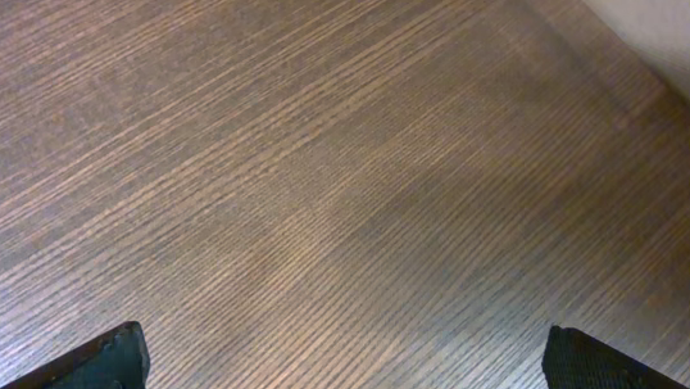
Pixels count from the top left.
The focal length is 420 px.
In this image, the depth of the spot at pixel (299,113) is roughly 21.8cm.
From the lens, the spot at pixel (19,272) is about 18.3cm away.
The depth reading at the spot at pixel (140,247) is 19.2cm.
